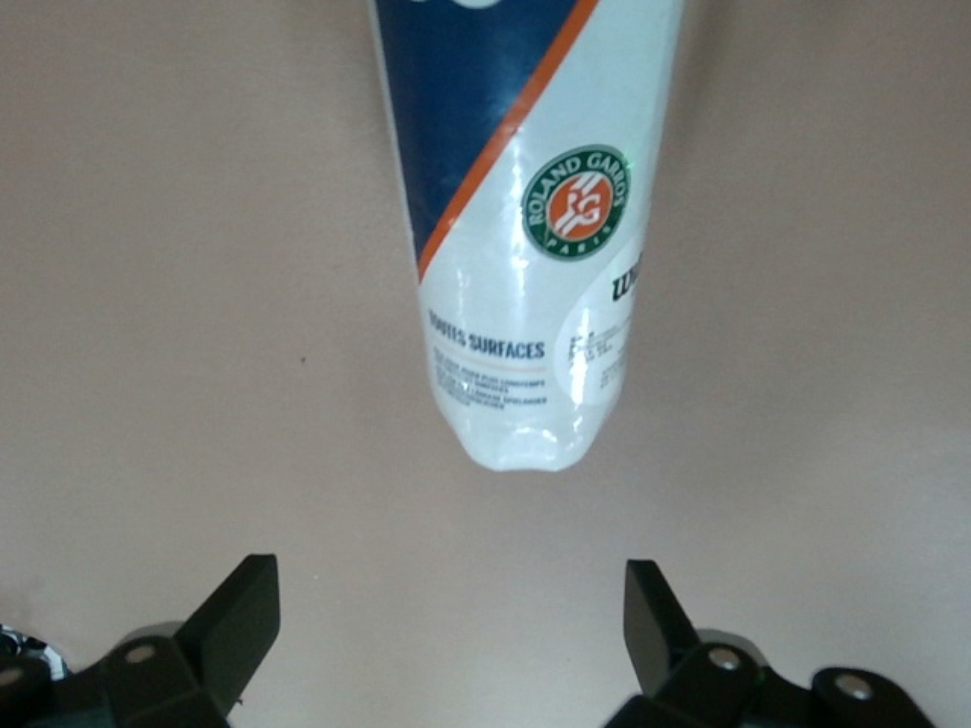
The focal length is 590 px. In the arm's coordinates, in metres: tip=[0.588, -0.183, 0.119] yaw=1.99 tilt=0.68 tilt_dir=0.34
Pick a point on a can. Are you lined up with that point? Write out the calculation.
Can: pixel (527, 105)
Spot straight below the gripper: (469, 427)
Gap right in the image ≈ 0.018 m
Gap up in the image ≈ 0.114 m
Image right, in the arm's axes = (cos(yaw), sin(yaw)) = (cos(1.99), sin(1.99)) = (-0.407, 0.913)
Image up, in the arm's axes = (-sin(yaw), cos(yaw)) = (-0.913, -0.407)
Move = gap right * image right + gap up * image up = 0.018 * (-0.407, 0.913) + 0.114 * (-0.913, -0.407) = (-0.111, -0.030) m
Target = tip + move = (0.588, -0.183) + (-0.111, -0.030) = (0.477, -0.213) m
Distance to move = sqrt((-0.111)^2 + (-0.030)^2) = 0.115 m
Lined up (within 0.02 m)? 0.115 >= 0.02, so no
